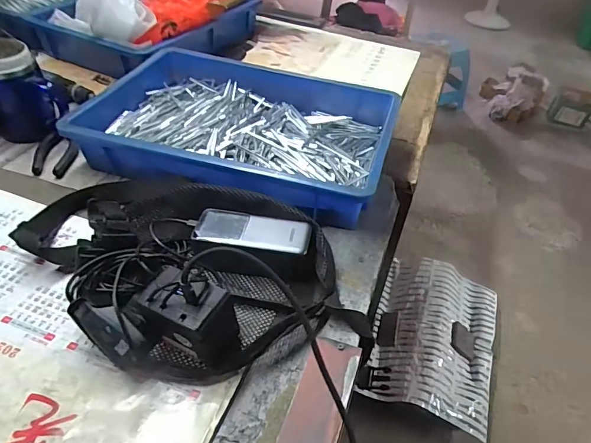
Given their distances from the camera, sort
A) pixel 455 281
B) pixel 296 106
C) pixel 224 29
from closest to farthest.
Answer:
pixel 296 106
pixel 224 29
pixel 455 281

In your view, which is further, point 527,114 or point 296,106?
point 527,114

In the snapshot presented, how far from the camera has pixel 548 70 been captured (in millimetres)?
2149

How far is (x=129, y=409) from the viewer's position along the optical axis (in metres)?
0.374

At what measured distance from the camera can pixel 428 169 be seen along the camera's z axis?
157.3 cm

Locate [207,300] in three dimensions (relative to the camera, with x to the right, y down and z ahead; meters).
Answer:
(-0.075, 0.068, 0.360)

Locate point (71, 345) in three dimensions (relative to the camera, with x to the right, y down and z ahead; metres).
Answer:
(-0.217, 0.121, 0.416)

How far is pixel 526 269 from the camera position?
1257mm

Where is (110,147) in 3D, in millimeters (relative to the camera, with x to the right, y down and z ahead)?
(-249, -101, 572)

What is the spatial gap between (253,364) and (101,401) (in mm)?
135

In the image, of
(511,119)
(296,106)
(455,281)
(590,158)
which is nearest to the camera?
(296,106)

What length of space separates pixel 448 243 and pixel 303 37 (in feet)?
2.691

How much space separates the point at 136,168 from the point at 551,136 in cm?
194.5

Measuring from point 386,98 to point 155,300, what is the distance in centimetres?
49.2

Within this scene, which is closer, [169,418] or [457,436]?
[169,418]

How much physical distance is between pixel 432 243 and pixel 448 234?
73mm

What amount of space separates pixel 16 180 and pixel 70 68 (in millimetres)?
320

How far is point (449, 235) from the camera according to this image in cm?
138.7

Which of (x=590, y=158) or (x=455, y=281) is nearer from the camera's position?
(x=455, y=281)

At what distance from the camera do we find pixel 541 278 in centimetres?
122.5

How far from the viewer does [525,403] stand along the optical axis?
0.996 metres

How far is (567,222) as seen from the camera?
1.421 metres

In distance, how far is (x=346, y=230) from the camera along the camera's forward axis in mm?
541
